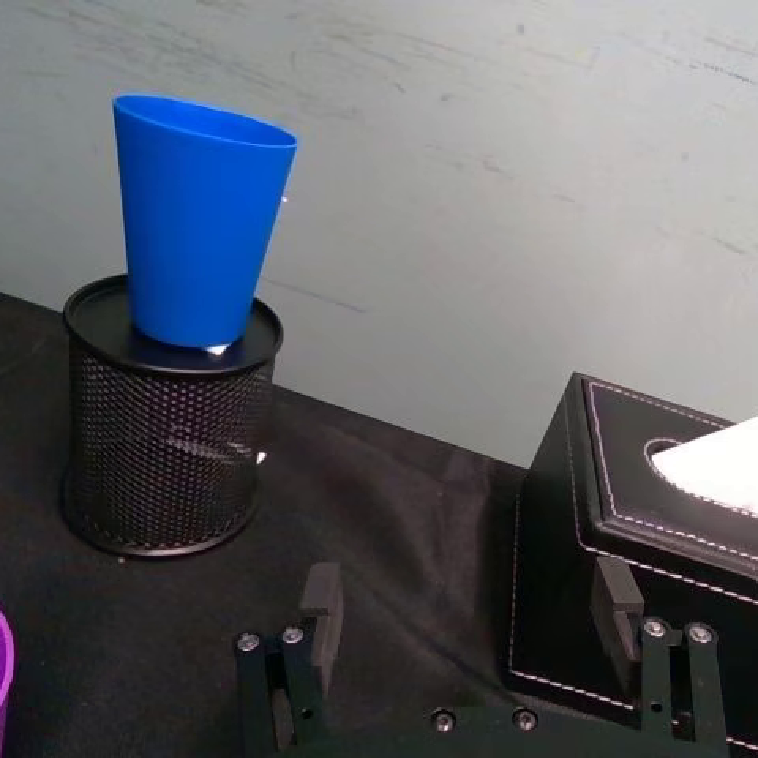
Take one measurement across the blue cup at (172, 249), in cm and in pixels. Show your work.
Real size: about 9.5 cm
Opposite edges: (150, 338), (209, 106)
Apparent size = sqrt((209 - 150)^2 + (338 - 106)^2) = 239 px
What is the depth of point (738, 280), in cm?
57.5
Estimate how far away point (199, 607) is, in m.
0.252
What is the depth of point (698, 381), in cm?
62.6
